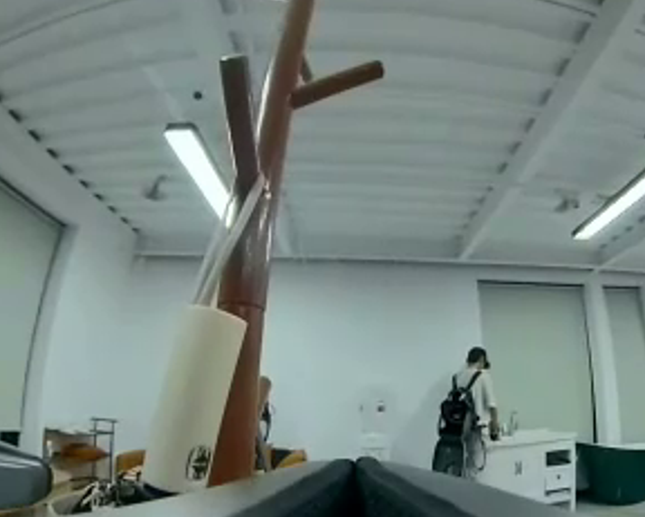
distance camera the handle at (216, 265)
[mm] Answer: 240
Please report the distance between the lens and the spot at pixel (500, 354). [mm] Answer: 4295
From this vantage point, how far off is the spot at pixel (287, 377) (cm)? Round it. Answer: 427
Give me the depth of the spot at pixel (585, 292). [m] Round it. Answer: 4.48
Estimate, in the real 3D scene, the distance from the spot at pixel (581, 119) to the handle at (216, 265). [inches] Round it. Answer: 129
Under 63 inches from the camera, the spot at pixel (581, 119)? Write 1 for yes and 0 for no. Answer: 0
